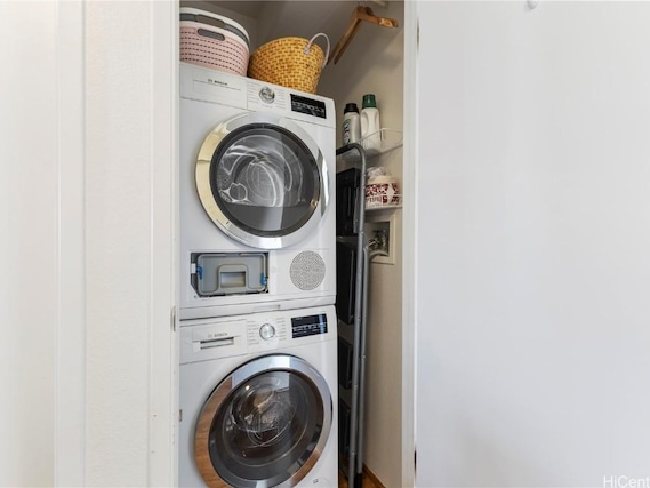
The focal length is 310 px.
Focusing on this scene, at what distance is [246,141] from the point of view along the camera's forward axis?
1111mm

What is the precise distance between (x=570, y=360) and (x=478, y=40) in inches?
27.9

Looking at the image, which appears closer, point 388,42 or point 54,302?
point 54,302

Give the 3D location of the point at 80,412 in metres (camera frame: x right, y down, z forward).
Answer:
(-0.42, 0.29, 0.55)

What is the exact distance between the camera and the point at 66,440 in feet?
1.77

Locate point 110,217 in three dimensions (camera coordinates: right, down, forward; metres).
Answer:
(-0.38, -0.05, 0.57)

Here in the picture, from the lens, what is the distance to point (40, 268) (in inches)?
21.6

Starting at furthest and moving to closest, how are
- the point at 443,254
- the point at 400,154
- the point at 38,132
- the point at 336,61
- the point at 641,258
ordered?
the point at 336,61, the point at 400,154, the point at 443,254, the point at 38,132, the point at 641,258

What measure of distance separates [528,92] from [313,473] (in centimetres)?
138

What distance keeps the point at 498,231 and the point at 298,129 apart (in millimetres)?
795

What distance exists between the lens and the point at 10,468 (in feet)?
1.78

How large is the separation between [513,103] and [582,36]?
14 cm

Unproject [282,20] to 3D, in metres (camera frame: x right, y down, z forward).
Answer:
(-0.22, -1.19, 1.68)

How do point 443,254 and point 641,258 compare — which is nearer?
point 641,258

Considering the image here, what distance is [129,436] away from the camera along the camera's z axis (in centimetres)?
58

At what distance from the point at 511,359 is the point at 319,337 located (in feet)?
2.33

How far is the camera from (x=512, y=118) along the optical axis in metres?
0.64

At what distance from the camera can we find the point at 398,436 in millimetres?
1247

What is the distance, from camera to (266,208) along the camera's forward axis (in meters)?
1.13

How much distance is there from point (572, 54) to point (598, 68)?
59 mm

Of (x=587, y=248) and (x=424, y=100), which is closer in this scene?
(x=587, y=248)

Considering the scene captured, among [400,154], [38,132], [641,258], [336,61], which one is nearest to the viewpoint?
[641,258]

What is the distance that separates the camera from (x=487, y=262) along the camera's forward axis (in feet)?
2.27
